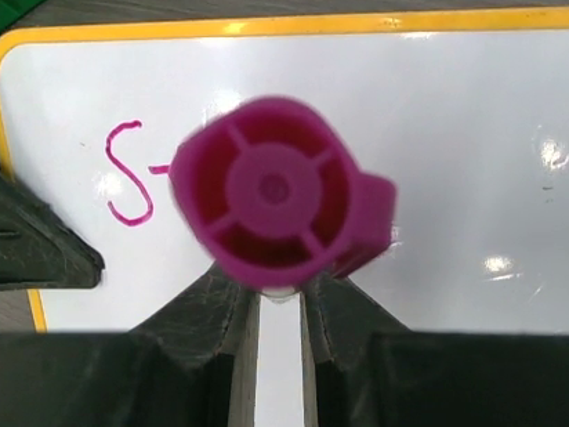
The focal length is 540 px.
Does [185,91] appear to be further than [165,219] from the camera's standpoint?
No

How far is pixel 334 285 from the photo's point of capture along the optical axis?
10.5 centimetres

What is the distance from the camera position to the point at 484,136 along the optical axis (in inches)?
6.09

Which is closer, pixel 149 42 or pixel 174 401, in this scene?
pixel 174 401

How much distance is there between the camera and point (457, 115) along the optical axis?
0.509 ft

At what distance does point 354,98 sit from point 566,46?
0.196 ft

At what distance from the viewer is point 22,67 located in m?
0.205

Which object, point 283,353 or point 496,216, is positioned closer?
point 496,216

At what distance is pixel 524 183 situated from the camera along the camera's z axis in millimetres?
155

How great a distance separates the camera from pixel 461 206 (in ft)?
0.539

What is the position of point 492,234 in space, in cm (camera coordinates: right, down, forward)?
(6.3, 0.6, 16.4)

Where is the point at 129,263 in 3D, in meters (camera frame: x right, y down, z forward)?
(-0.062, 0.020, 0.219)

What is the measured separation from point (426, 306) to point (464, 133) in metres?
0.059

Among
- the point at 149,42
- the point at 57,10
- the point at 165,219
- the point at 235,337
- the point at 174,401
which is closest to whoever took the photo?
the point at 174,401

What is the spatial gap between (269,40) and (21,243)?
13.3 cm

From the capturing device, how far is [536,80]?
0.145 m

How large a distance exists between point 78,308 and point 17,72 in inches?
4.02

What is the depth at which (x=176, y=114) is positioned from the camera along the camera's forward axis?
188 mm

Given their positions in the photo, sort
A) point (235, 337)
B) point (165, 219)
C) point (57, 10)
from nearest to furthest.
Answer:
point (235, 337) → point (165, 219) → point (57, 10)

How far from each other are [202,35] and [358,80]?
0.054 meters

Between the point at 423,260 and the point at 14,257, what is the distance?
16.2cm

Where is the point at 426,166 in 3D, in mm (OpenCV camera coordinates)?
(43, -14, 163)

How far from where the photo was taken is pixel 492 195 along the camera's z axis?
16.0 centimetres
